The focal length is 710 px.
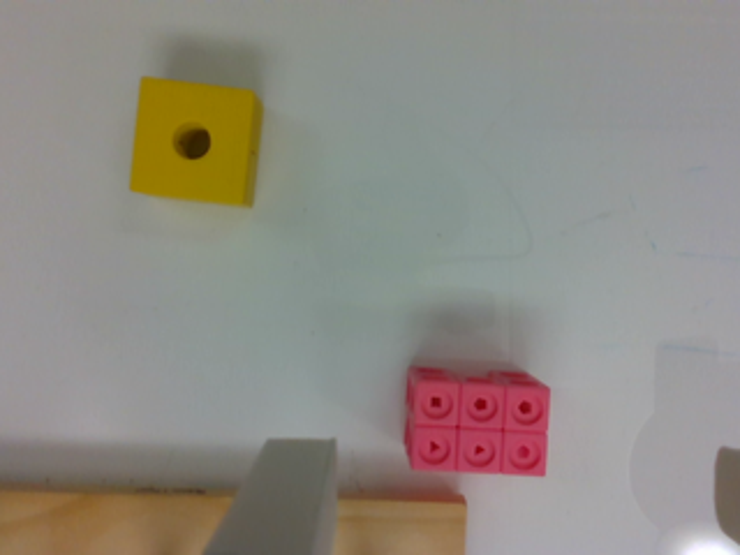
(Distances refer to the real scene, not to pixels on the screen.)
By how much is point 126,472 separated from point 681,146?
12.23 inches

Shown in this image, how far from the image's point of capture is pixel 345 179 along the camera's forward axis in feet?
1.125

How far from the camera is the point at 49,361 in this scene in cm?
34.2

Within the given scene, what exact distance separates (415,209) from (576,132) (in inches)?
3.41

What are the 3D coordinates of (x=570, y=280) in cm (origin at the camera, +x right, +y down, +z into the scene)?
(9.7, 0.3, 34.7)

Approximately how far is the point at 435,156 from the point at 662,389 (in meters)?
0.159

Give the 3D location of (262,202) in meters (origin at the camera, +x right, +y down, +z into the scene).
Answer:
(-0.052, -0.036, 0.342)

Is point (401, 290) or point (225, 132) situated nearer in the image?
point (225, 132)

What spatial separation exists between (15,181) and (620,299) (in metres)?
0.296

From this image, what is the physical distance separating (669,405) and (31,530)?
12.07 inches

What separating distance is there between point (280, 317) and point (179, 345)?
5.1 cm

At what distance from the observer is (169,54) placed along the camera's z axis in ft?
1.113

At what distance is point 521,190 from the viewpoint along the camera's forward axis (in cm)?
34.5

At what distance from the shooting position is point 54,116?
0.339 meters

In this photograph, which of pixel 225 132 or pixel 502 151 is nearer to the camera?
pixel 225 132

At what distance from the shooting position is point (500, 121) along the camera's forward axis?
0.344 metres

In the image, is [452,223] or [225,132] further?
[452,223]

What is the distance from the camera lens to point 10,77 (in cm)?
33.8

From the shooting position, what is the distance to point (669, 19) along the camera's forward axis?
34.5 cm

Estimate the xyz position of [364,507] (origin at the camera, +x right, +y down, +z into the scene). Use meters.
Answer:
(-0.003, 0.107, 0.330)

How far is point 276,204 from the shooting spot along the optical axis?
342mm
